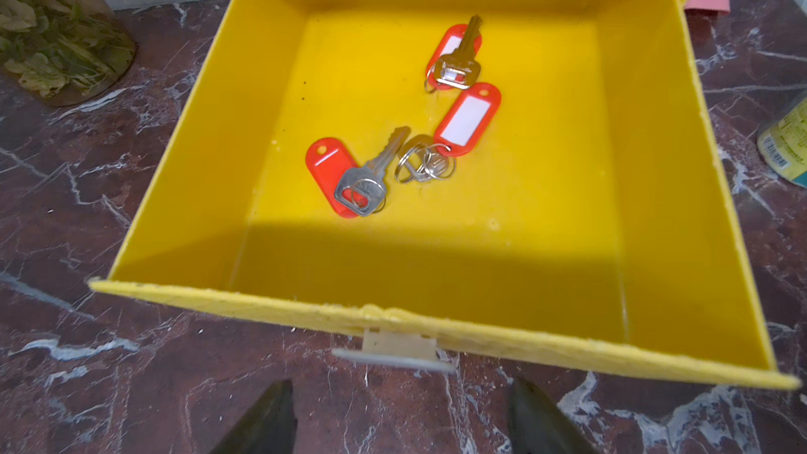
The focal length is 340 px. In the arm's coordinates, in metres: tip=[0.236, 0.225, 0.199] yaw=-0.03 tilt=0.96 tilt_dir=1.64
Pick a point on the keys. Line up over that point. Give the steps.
Keys: at (346, 181)
Where the gripper would land: (439, 395)
Offset right in the image: about -0.035 m
Offset up in the image: about 0.090 m
Image right, in the arm's axes = (cos(yaw), sin(yaw)) = (cos(-0.03), sin(-0.03)) = (1.000, -0.030)
Image up, in the arm's axes = (-sin(yaw), cos(yaw)) = (0.030, 1.000)
Move = offset right * image right + offset up * image up = -0.035 * (1.000, -0.030) + 0.090 * (0.030, 1.000) = (-0.032, 0.091) m
Goal = tip + move = (0.236, 0.225) + (-0.032, 0.091) = (0.204, 0.316) m
Length of the move = sqrt((-0.032)^2 + 0.091^2) = 0.096 m
Lined up to begin with (within 0.02 m)? 0.096 >= 0.02, so no
